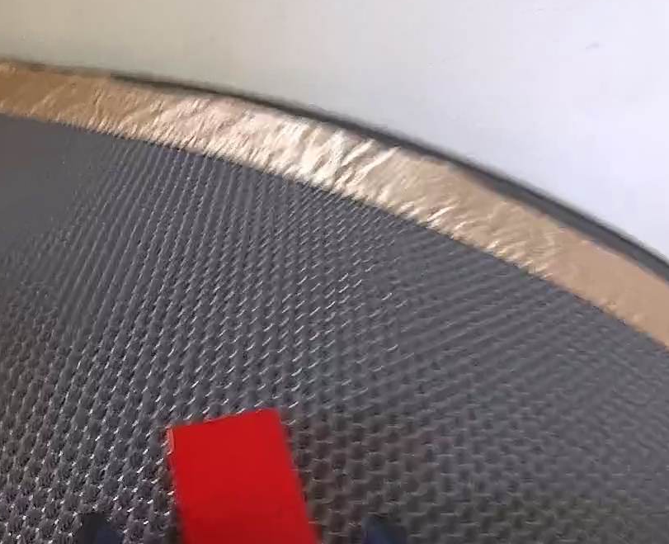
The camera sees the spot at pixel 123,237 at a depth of 21.2 centimeters.
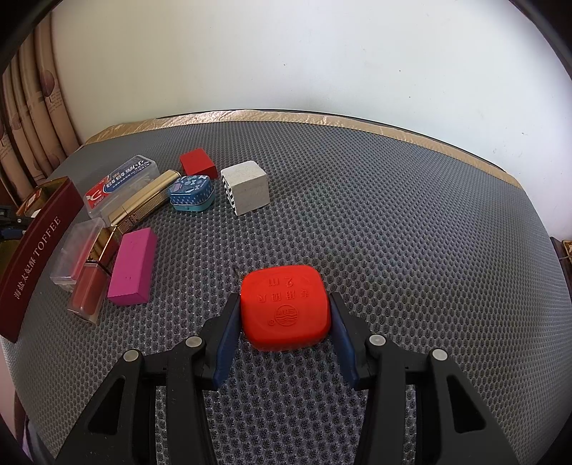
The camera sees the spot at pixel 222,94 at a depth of 36.9 centimeters.
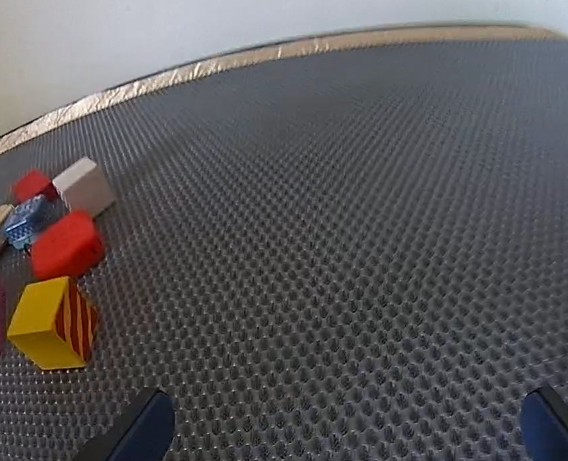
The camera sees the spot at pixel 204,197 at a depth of 24.9 centimeters.
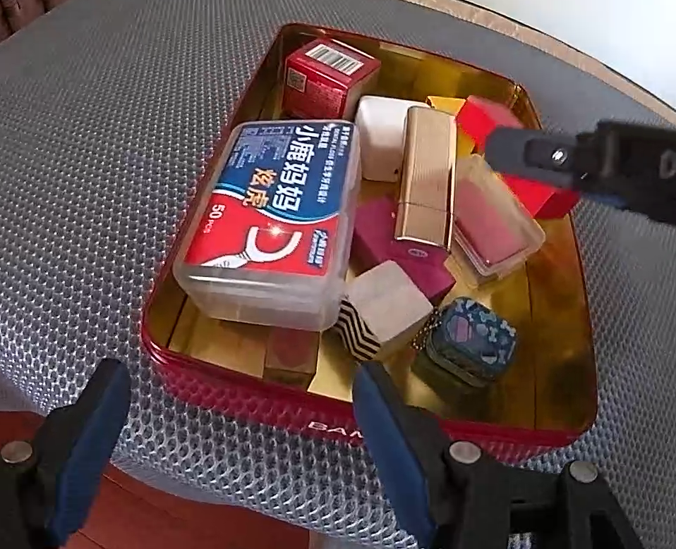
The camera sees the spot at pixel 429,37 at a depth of 38.6 centimeters.
